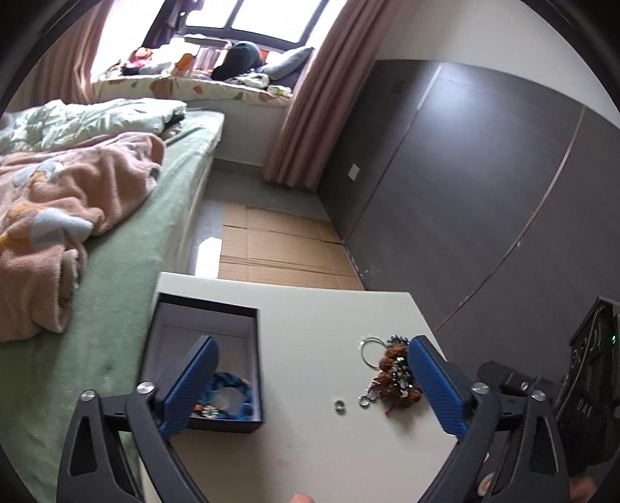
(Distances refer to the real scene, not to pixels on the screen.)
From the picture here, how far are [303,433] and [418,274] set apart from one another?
785 mm

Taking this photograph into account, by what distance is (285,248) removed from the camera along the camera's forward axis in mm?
1173

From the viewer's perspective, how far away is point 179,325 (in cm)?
22.9

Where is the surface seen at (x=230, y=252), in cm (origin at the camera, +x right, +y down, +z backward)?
(-35.8, -7.2, -100.5)

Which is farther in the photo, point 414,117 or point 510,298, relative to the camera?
point 414,117

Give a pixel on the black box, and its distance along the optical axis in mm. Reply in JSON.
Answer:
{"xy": [236, 422], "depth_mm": 144}

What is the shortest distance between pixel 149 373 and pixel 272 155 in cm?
154.0

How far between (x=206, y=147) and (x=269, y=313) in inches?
27.78

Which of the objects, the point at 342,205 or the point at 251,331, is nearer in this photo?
the point at 251,331

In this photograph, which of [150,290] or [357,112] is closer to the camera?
[150,290]

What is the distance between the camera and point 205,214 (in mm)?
1133

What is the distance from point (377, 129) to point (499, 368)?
1375 millimetres

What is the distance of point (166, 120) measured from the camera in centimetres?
57.5

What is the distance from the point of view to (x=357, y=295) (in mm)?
394

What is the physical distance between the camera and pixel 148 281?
0.26m

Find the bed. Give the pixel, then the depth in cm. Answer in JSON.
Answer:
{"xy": [128, 310], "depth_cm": 21.9}

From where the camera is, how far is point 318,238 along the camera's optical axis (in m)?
1.35

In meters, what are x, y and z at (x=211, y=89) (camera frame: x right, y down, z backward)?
(-0.650, -1.160, -1.116)

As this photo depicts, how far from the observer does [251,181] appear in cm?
158.9

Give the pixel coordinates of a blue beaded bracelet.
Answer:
(227, 387)
